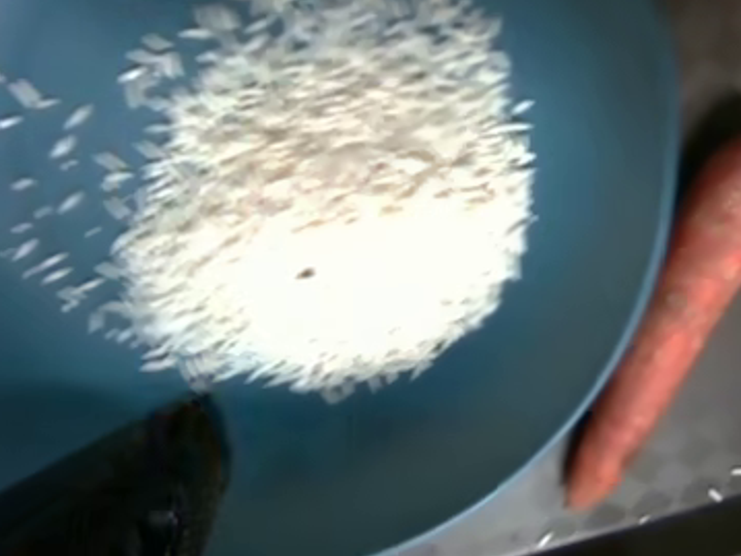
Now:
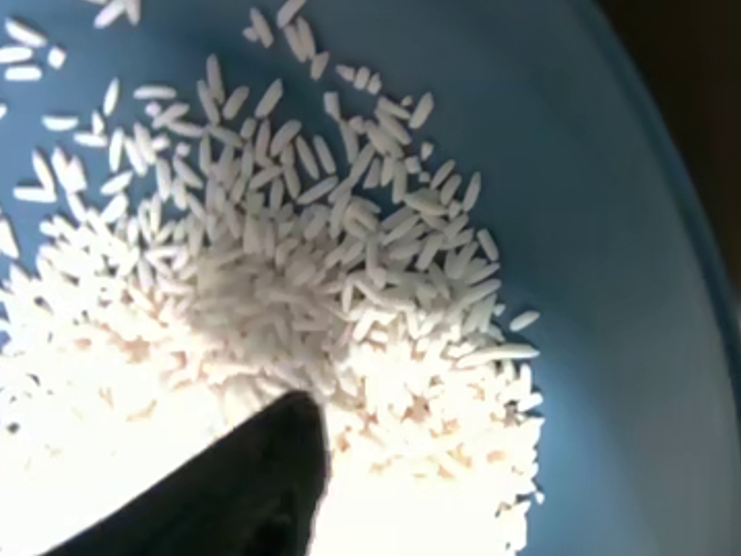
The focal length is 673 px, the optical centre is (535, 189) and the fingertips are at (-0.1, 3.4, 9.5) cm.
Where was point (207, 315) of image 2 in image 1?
[325, 108]
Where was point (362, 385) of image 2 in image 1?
[427, 146]
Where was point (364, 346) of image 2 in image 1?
[427, 123]
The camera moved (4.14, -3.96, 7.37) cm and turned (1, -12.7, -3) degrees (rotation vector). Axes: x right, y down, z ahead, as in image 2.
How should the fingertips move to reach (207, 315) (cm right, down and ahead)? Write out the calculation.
Match in image 1: (325, 108)
Lens distortion: small
Without the rotation = (325, 108) rotated by (-1, 12.7, 3) degrees = (485, 116)
Shift in x = 485 - 207 = 278 px
Pixels from centre = 485 - 535 = -50 px
Depth = (focal length * move right - pixels from centre * move ahead) / shift = (673 * 4.14 - (-50) * 7.37) / 278 = (2786.22 - (-368.5)) / 278 = 3154.72 / 278 = 11.3 cm
Right of the camera = (x - centre x) * depth / focal length = (207 - 535) * 11.3 / 673 = -5.5 cm
Down from the camera = (y - centre y) * depth / focal length = (315 - 189) * 11.3 / 673 = 2.1 cm
Offset = (right, down, depth) - fingertips = (-5.5, 2.1, 11.3) - (-0.1, 3.4, 9.5) = (-5.4, -1.3, 1.8) cm
Between the fingers? no
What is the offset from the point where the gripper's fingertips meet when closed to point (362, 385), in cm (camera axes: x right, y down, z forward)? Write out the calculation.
Match in image 1: (427, 146)
Lens distortion: small
Without the rotation = (427, 146) rotated by (-1, 12.7, 3) degrees = (579, 157)
Shift in y = 157 - 385 = -228 px
Pixels from centre = 157 - 189 = -32 px
Depth = (focal length * move down - pixels from centre * move ahead) / shift = (673 * (-3.96) - (-32) * 7.37) / (-228) = (-2665.08 - (-235.84)) / (-228) = -2429.24 / (-228) = 10.7 cm
Right of the camera = (x - centre x) * depth / focal length = (362 - 535) * 10.7 / 673 = -2.8 cm
Down from the camera = (y - centre y) * depth / focal length = (385 - 189) * 10.7 / 673 = 3.1 cm
Offset = (right, down, depth) - fingertips = (-2.8, 3.1, 10.7) - (-0.1, 3.4, 9.5) = (-2.7, -0.3, 1.2) cm
Between the fingers? maybe
